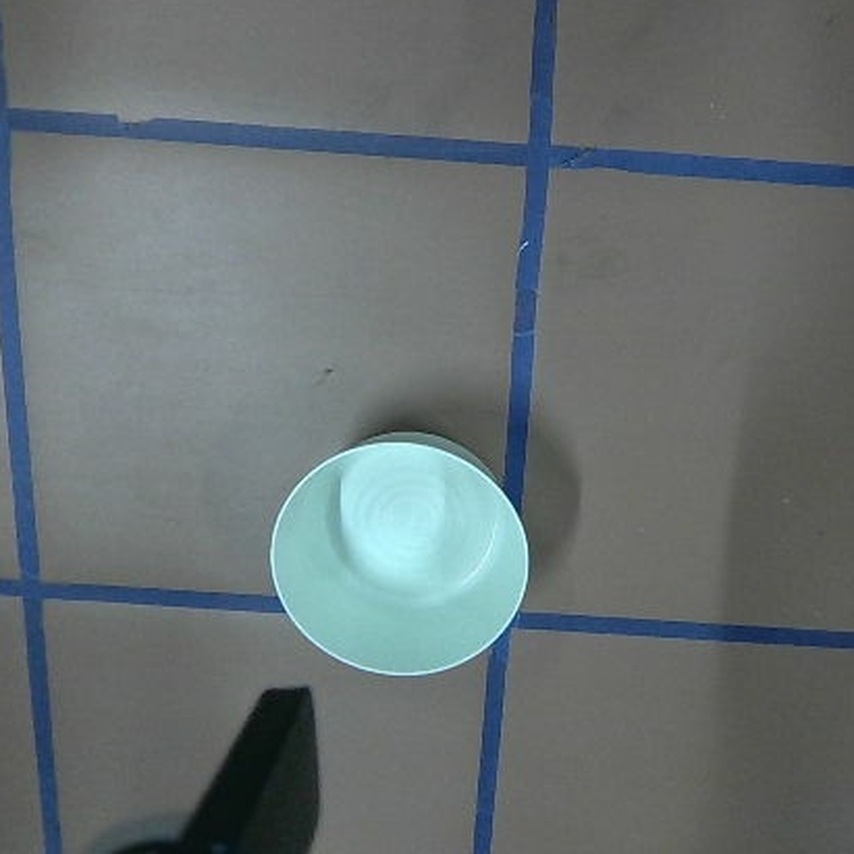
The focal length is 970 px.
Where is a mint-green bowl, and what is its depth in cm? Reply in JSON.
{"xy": [399, 547], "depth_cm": 48.7}
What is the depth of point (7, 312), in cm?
45.5
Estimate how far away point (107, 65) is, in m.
0.427
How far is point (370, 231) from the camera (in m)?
0.448
